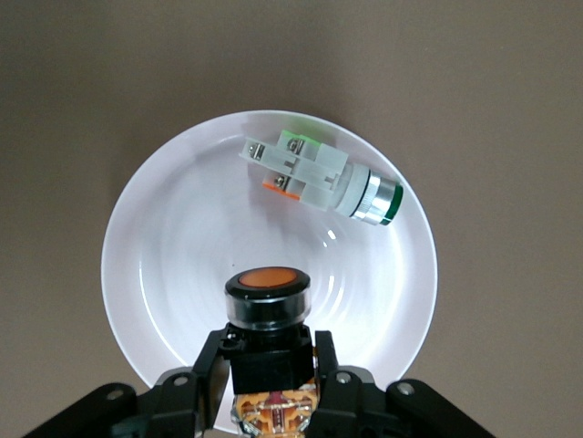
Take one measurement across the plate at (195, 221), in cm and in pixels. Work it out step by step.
Physical span ≈ 18.1 cm
Edges: (103, 248), (435, 249)
Apparent span = √((435 - 103)² + (249 - 248)²) = 332 px
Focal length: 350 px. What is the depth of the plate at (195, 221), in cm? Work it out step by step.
Depth = focal length · physical span / apparent span = 350 · 18.1 / 332 = 19.1 cm
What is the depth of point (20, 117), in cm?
19.9
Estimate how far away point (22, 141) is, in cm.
20.1
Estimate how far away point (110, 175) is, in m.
0.203
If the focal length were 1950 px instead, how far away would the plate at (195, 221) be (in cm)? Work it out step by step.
Depth = focal length · physical span / apparent span = 1950 · 18.1 / 332 = 106.3 cm
